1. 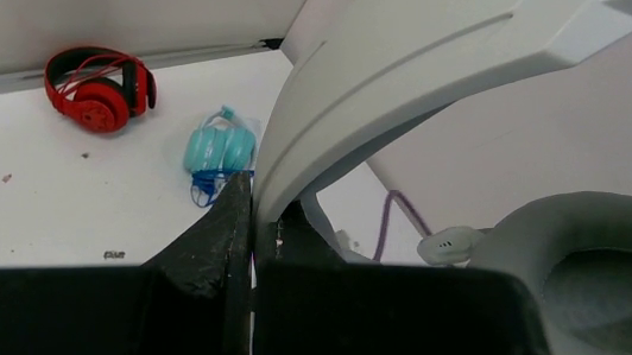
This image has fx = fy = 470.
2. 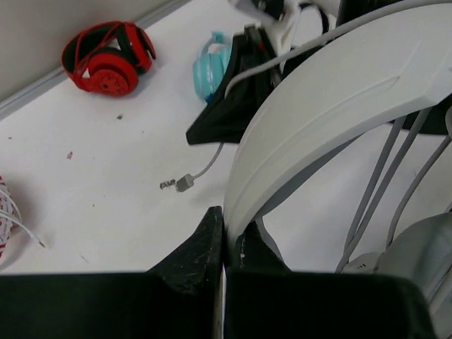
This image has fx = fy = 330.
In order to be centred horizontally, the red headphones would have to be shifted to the right.
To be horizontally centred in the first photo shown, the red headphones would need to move right.
